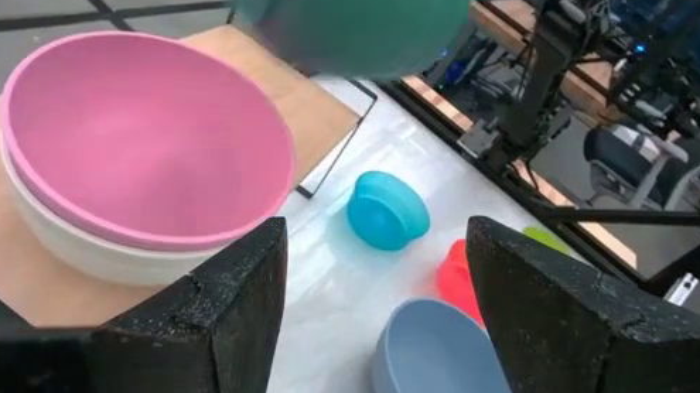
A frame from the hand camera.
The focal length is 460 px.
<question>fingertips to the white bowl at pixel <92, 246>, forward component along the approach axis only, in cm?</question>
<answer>8.2 centimetres.</answer>
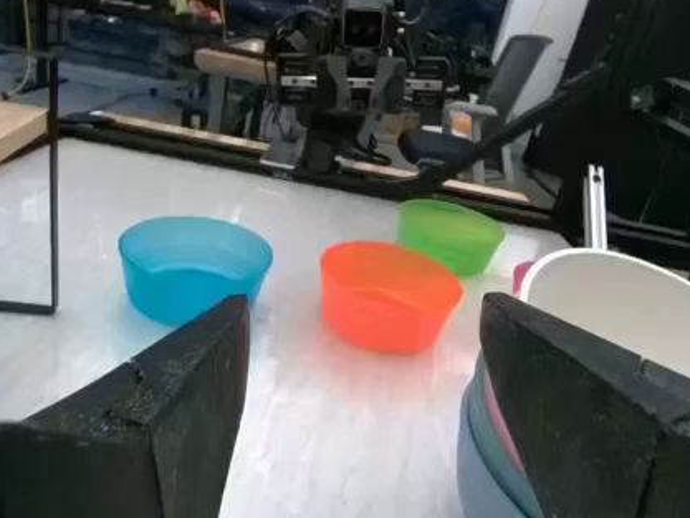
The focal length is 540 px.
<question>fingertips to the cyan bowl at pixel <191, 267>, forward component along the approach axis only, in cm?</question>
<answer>31.3 centimetres.</answer>
